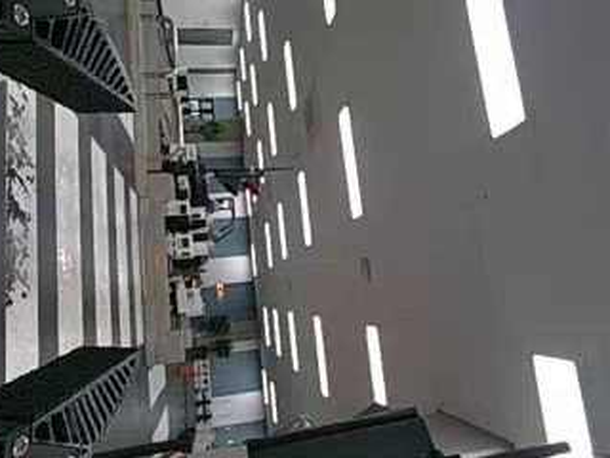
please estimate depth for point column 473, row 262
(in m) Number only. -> 2.65
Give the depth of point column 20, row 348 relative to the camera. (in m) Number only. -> 2.23
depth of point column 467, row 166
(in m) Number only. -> 2.64
